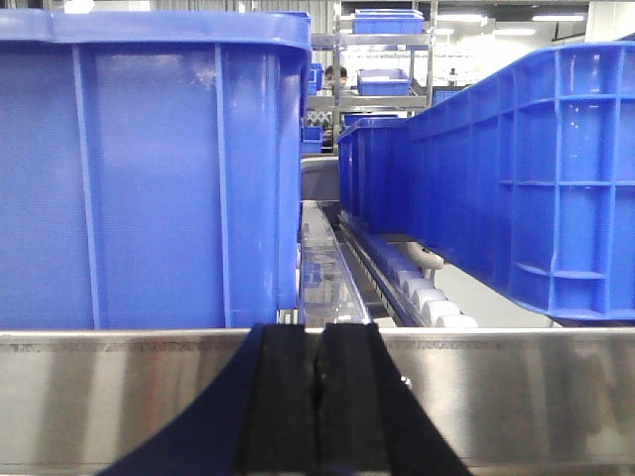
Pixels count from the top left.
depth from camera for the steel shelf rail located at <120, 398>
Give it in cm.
24.5 cm
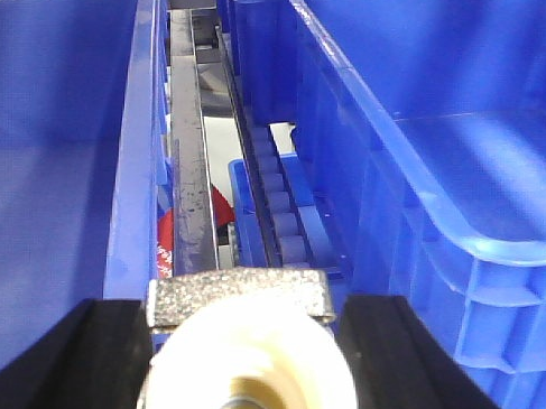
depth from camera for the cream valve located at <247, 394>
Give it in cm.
10.3 cm
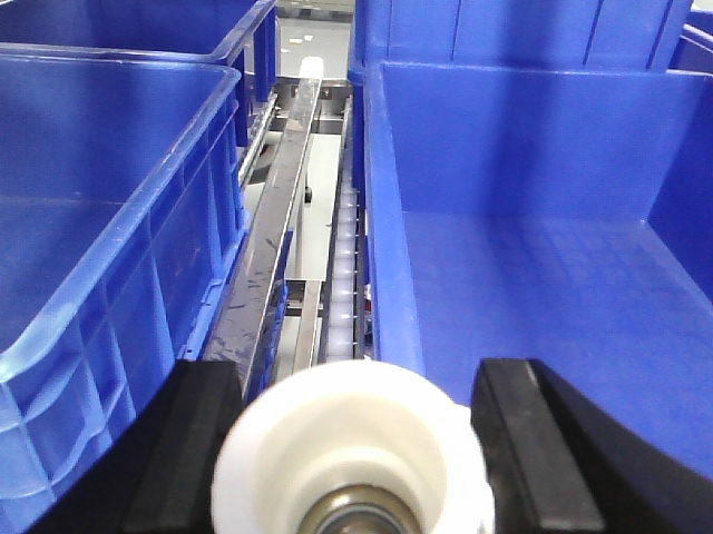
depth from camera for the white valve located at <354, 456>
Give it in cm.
10.2 cm
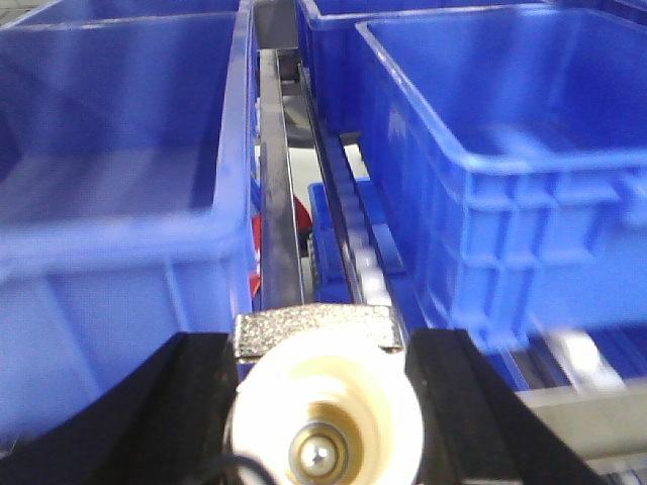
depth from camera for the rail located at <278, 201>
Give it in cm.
57.5 cm
